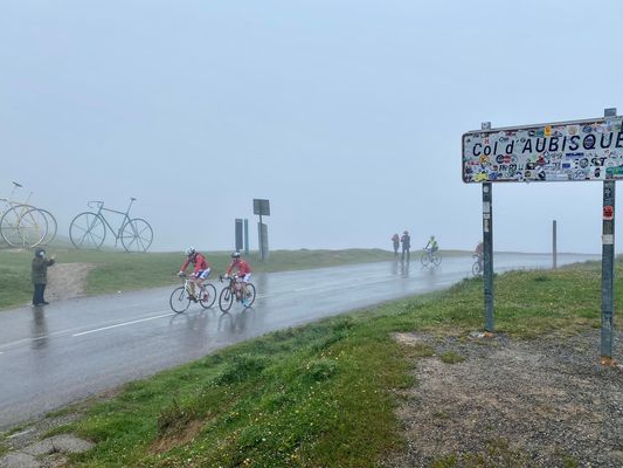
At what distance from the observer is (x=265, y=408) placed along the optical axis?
5297 millimetres

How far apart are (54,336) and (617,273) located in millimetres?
14236

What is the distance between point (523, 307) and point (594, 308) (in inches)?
44.9

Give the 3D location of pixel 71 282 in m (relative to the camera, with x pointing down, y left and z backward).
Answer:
(1.80, 8.88, -20.78)

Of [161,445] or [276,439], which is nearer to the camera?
[276,439]

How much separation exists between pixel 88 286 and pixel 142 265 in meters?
5.28

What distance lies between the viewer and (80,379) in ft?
30.9

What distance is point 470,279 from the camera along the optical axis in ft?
55.6

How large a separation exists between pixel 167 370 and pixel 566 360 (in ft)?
21.2

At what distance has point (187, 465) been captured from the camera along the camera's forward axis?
4534 millimetres

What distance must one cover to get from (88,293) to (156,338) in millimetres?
8225

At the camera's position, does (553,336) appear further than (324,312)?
No

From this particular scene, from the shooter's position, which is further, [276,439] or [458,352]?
[458,352]

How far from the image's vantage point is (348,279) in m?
25.1

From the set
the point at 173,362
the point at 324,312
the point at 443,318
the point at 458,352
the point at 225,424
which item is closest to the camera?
the point at 225,424

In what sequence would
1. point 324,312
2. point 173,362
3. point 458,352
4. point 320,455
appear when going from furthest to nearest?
point 324,312
point 173,362
point 458,352
point 320,455

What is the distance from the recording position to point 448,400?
192 inches

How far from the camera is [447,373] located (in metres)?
5.60

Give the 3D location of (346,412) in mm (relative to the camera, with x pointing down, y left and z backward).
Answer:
(1461, -287, -4616)

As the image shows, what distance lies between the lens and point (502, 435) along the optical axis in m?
4.20

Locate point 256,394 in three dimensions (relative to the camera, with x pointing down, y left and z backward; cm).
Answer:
(176, 60, -615)

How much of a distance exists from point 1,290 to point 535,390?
18438 millimetres

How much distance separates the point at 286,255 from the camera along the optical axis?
35.1 m
